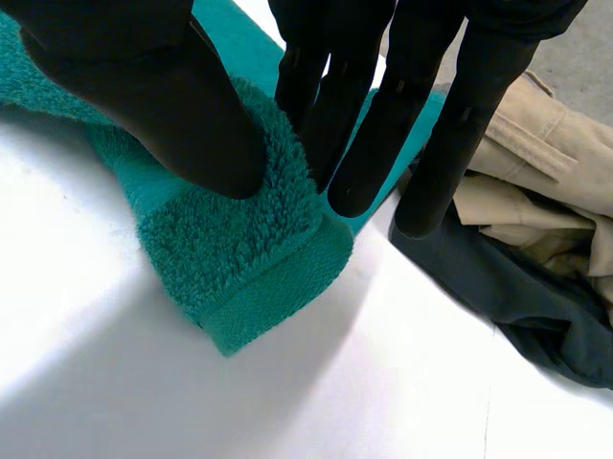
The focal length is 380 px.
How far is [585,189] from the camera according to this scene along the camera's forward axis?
203 millimetres

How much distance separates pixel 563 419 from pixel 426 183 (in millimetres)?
218

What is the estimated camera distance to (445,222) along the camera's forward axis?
0.842ft

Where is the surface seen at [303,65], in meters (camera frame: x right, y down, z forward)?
(0.000, -0.055, 0.127)

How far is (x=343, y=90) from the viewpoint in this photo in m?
0.126

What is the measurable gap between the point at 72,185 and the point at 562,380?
325 millimetres

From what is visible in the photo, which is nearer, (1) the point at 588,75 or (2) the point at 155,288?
(2) the point at 155,288

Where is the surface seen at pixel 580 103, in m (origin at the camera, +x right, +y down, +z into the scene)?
(0.409, -0.181, 0.550)

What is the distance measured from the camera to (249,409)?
0.493ft

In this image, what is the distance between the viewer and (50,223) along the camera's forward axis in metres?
0.159

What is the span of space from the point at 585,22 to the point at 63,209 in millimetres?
656

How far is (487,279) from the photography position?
249mm

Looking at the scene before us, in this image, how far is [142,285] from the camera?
16.2 cm

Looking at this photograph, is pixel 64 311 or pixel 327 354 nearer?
pixel 64 311

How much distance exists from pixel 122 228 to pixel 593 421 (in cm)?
31.4

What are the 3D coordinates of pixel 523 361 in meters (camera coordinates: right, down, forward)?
(0.149, 0.092, 0.253)

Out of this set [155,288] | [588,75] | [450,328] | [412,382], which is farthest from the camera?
[588,75]

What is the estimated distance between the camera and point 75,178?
17.9 cm

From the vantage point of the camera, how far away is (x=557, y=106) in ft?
0.674

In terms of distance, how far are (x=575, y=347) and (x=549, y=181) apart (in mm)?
113

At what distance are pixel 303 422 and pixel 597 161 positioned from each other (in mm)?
201

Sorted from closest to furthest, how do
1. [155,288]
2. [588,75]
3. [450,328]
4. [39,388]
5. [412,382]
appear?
1. [39,388]
2. [155,288]
3. [412,382]
4. [450,328]
5. [588,75]

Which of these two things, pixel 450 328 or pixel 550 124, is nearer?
pixel 550 124
